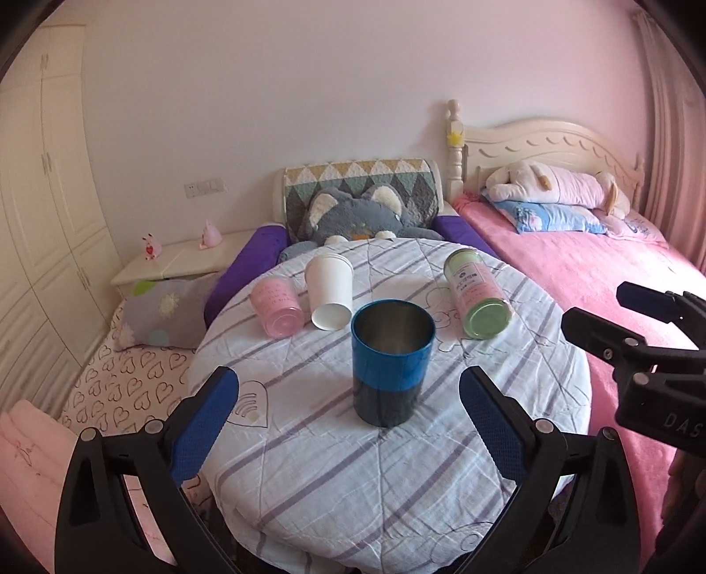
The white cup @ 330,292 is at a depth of 345 mm.
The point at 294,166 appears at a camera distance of 1175 mm.
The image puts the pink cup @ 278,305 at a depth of 331 mm.
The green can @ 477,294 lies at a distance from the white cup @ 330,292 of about 182 mm.
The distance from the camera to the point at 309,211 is 1054 mm.
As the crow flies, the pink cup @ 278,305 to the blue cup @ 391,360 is 191 mm.
